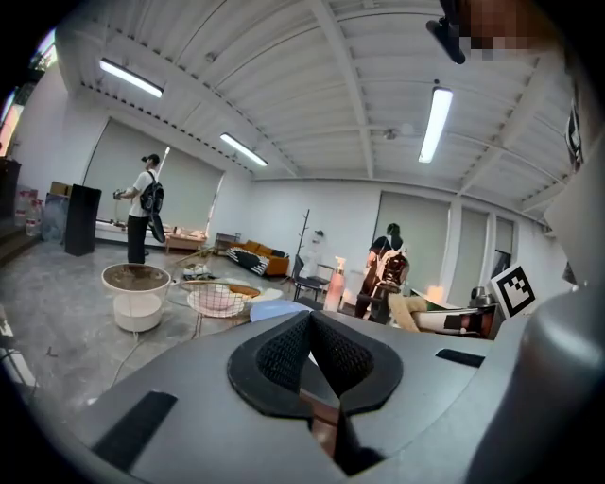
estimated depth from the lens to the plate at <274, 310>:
1.6 ft
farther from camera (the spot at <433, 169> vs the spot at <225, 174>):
The spot at <225, 174>
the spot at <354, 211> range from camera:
10.3 ft
